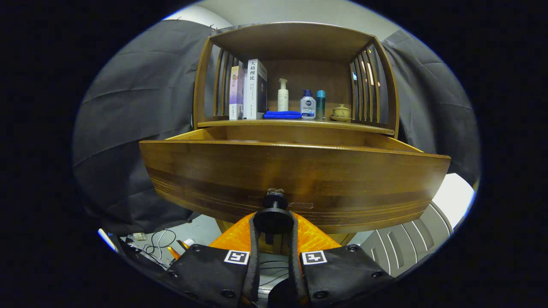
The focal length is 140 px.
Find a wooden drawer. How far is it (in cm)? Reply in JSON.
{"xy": [295, 171], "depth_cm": 14.5}
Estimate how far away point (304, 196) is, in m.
0.154
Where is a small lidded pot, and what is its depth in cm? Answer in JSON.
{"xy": [341, 112], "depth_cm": 49.0}
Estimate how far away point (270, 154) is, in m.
0.143
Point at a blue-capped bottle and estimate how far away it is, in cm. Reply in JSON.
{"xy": [307, 106], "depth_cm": 49.7}
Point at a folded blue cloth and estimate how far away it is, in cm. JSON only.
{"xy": [282, 114], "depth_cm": 47.4}
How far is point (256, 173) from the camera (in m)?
0.152
